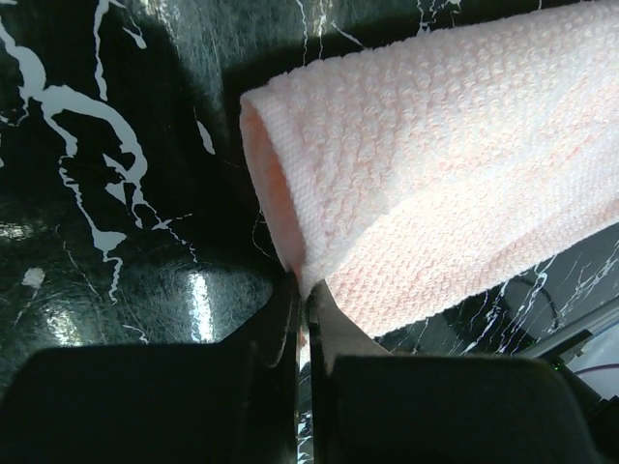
Taking depth into account, the spot at pixel x=604, y=264 and the spot at pixel x=267, y=175 are 15.9 inches apart.
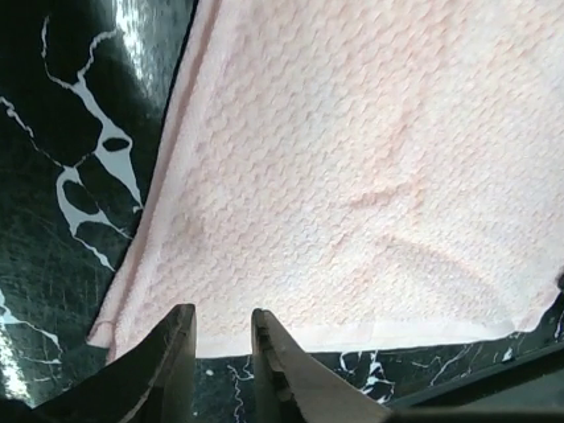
Taking depth into account, the spot at pixel x=321, y=213 and the spot at pixel x=275, y=202 are 0.8 inches apart.
